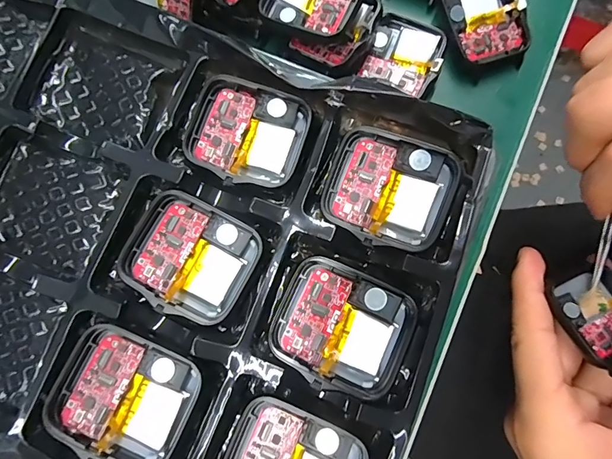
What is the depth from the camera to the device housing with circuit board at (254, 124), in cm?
14.9
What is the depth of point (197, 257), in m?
0.135
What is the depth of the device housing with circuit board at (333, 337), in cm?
13.1
